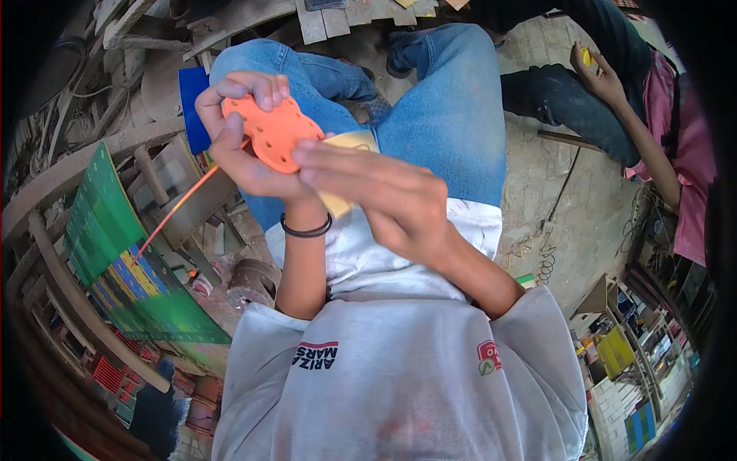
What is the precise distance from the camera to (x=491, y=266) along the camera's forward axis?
24.5cm

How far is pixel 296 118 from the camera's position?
0.162 metres

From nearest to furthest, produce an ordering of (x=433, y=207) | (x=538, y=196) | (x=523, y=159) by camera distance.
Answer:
1. (x=433, y=207)
2. (x=523, y=159)
3. (x=538, y=196)

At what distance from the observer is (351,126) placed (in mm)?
266

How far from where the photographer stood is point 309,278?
9.59 inches

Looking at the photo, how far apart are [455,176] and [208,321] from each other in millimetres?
428

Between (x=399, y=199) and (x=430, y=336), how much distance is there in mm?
146

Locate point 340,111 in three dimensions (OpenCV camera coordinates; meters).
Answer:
(-0.030, -0.160, 0.270)

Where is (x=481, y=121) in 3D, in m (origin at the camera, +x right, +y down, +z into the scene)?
(0.154, -0.150, 0.255)

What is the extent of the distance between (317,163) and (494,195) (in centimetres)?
26.3

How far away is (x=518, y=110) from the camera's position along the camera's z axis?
0.370m

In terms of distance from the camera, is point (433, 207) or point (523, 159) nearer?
point (433, 207)

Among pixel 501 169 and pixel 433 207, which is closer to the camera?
pixel 433 207

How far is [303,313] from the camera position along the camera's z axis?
26.7 centimetres

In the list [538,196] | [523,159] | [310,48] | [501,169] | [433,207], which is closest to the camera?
[433,207]

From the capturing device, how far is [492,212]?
0.967ft

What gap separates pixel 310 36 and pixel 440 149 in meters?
0.405

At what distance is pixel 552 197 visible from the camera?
890mm

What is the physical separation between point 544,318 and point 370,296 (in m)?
0.227

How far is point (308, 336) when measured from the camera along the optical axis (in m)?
0.233

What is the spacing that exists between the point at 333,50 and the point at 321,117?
0.599 metres

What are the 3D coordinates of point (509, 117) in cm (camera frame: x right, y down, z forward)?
(57.0, -46.9, 70.9)
